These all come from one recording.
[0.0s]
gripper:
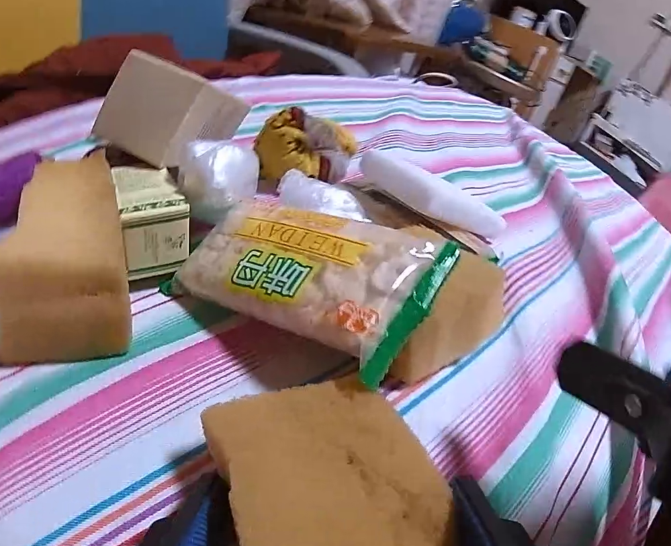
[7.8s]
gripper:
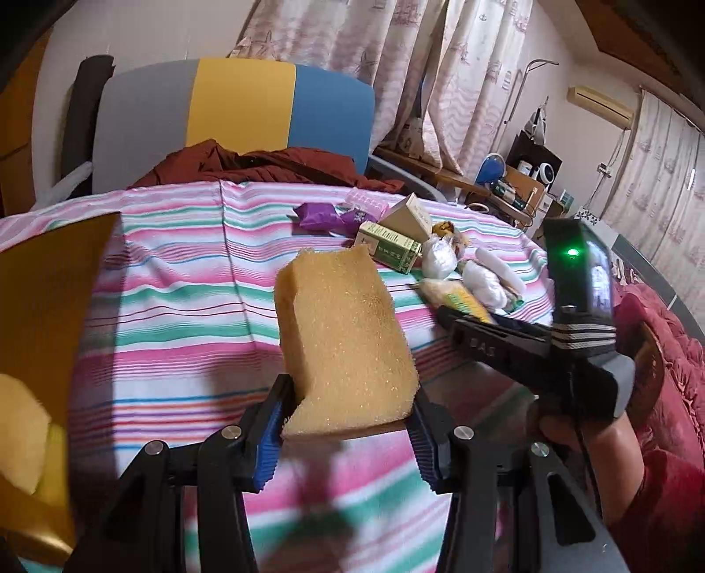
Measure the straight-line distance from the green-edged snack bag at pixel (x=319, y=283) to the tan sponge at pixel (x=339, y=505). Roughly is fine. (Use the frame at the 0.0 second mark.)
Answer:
It comes to 7 cm.
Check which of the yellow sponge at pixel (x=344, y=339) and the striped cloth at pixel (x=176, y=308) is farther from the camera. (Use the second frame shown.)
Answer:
The striped cloth is more distant.
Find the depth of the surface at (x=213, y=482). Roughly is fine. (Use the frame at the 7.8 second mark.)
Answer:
Its depth is about 5 cm.
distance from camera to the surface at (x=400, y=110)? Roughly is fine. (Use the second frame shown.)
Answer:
Depth: 111 cm.
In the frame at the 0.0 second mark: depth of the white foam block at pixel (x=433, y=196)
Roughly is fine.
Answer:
About 20 cm from the camera.
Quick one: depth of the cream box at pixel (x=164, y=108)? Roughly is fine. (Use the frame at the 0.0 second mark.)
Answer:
18 cm or so.
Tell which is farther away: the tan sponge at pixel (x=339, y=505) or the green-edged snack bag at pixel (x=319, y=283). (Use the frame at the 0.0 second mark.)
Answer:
the green-edged snack bag
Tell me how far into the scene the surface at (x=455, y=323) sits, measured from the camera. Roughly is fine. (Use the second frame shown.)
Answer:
Depth: 18 cm.
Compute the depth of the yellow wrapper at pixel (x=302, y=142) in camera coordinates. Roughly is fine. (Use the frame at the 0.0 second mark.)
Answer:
The yellow wrapper at pixel (x=302, y=142) sits about 24 cm away.
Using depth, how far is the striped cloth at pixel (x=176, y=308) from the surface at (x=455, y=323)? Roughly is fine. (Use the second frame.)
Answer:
About 21 cm, straight-line.
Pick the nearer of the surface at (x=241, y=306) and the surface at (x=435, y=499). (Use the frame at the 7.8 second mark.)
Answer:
The surface at (x=435, y=499), by the look of it.
